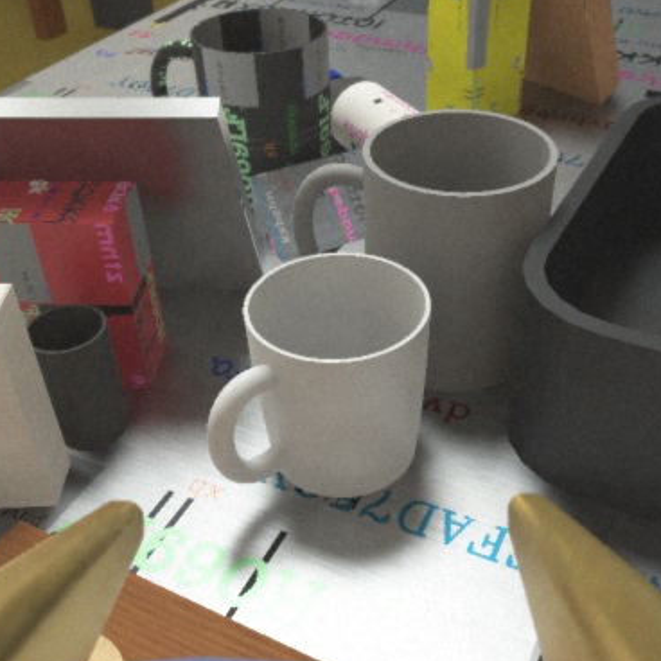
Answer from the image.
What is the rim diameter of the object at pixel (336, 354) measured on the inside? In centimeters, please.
6.8 cm.
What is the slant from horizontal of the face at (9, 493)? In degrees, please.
90 deg.
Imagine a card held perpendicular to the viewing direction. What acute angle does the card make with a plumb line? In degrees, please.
38 deg.
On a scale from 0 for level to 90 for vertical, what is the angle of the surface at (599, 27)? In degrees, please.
89 deg.
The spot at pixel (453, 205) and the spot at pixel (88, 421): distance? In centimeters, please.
17.6 cm.
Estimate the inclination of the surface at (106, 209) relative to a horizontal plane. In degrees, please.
1 deg.
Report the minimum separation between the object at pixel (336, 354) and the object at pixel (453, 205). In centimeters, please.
1.3 cm.
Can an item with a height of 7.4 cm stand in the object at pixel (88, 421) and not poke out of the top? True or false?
False.
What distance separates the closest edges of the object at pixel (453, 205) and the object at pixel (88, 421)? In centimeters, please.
10.0 cm.
